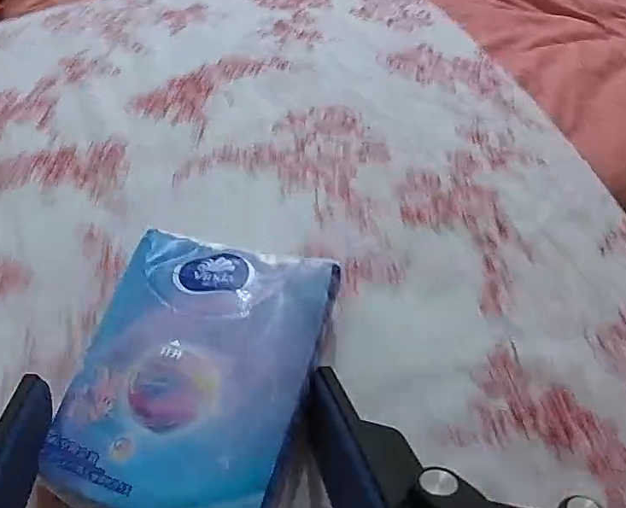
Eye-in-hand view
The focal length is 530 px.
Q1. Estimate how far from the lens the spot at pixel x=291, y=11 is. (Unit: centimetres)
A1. 24.9 centimetres

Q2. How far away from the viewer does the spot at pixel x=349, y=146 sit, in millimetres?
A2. 187 millimetres

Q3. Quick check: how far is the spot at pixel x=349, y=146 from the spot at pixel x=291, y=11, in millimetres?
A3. 106 millimetres

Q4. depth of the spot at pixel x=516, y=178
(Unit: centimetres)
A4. 18.5 centimetres

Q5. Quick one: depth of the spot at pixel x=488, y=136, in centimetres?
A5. 19.8 centimetres

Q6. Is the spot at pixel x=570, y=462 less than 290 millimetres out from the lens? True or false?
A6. True

